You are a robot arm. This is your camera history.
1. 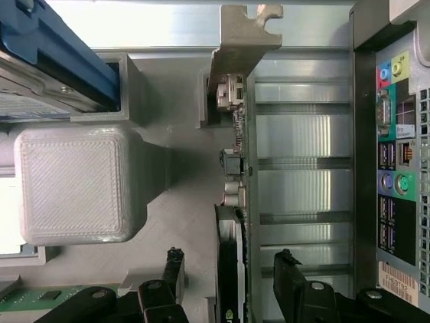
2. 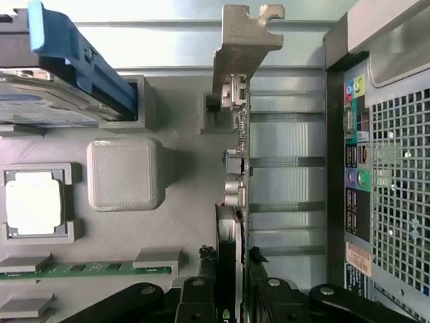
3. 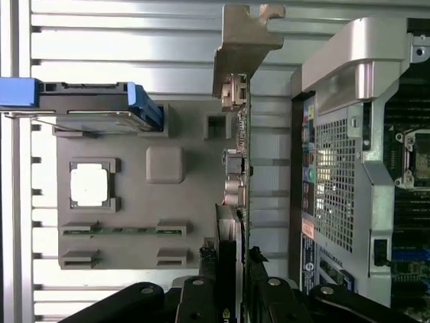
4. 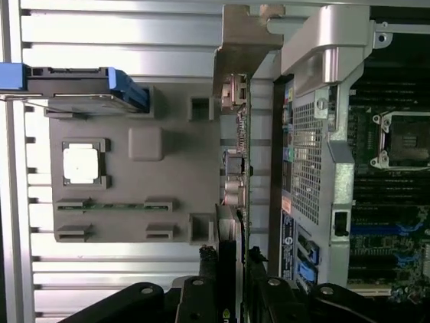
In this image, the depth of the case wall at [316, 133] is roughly 10.7 inches.
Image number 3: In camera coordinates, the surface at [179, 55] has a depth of 14.8 inches.
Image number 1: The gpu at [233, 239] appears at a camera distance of 5.4 inches.
